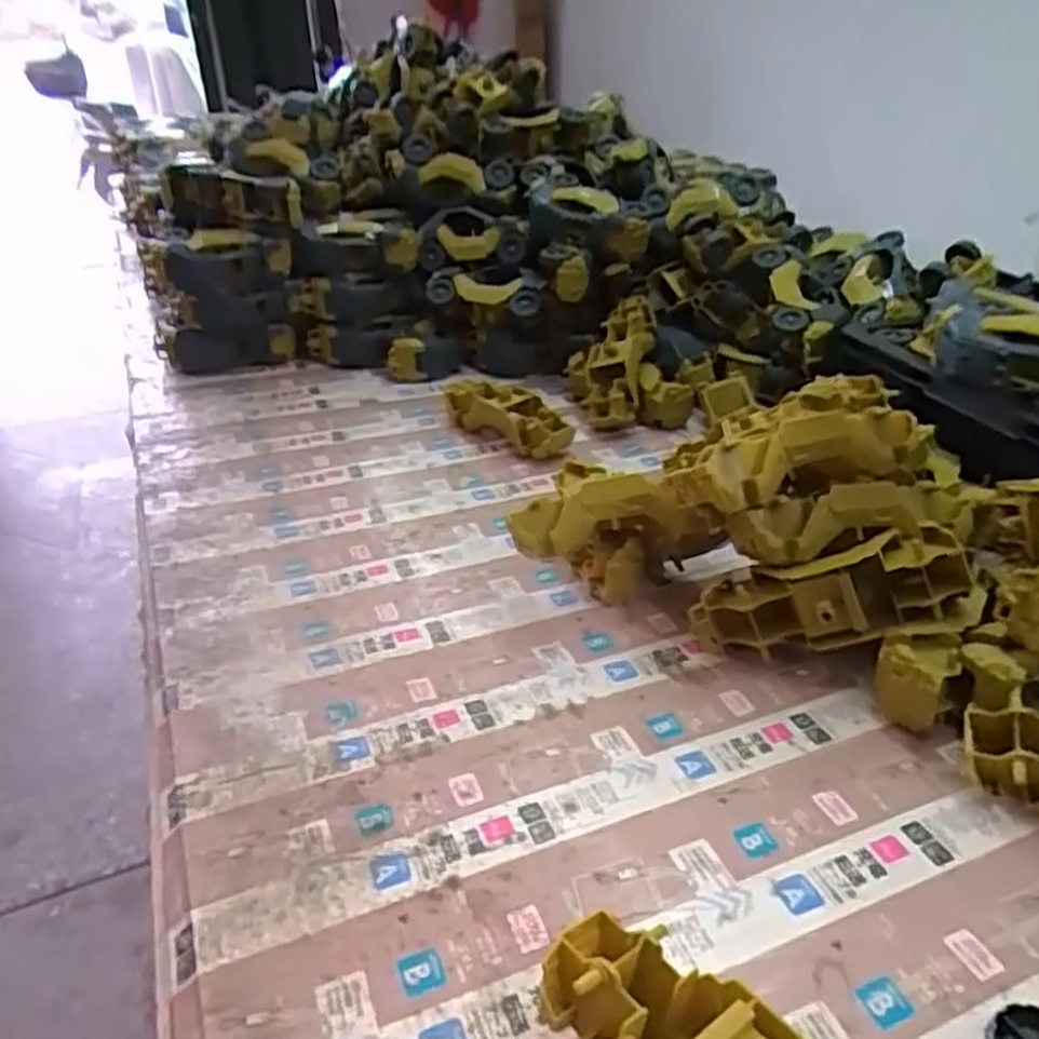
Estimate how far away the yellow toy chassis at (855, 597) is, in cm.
54.1
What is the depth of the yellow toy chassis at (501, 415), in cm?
88.3
